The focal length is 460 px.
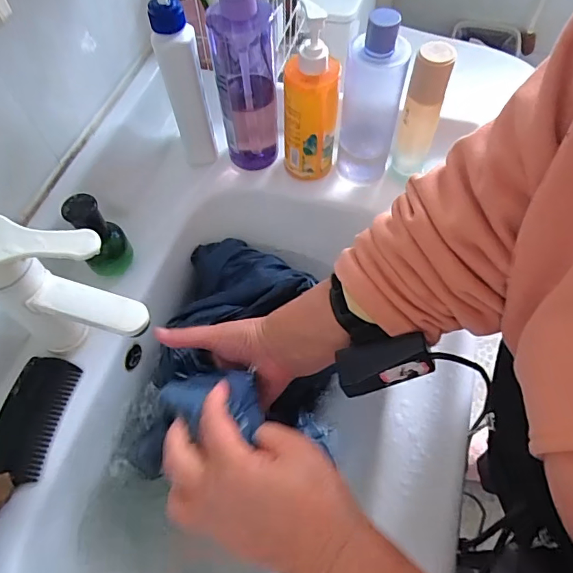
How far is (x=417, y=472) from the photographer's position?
0.413 m

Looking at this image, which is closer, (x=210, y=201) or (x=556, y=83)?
(x=556, y=83)

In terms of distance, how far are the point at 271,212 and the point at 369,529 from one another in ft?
1.296

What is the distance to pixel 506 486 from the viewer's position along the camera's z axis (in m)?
0.365

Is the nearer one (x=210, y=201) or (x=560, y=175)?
(x=560, y=175)

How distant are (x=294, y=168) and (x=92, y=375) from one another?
0.334 metres

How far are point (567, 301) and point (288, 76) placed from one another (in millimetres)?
360

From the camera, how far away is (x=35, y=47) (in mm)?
437

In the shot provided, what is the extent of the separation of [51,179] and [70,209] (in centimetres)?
9.8

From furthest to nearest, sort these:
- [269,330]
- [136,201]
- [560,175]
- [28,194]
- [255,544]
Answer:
[136,201] → [28,194] → [269,330] → [255,544] → [560,175]

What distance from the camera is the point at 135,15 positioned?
0.568 m

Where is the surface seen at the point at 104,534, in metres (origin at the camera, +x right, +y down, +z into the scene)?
(-0.180, 0.243, 0.470)

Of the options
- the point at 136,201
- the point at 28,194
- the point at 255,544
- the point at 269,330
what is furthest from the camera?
the point at 136,201

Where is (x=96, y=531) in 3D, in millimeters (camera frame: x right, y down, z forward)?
(-187, 240, 469)

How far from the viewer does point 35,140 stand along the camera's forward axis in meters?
0.462

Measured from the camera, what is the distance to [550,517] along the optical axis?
321mm

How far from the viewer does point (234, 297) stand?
0.520 meters

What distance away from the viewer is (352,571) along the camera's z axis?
0.868 ft

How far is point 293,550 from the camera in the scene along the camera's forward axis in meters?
0.287

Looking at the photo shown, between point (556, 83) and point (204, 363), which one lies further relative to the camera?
point (204, 363)

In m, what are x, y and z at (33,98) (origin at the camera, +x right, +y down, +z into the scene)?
(-0.257, -0.192, 0.446)

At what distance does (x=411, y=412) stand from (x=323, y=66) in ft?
1.162

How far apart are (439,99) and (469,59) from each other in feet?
3.799
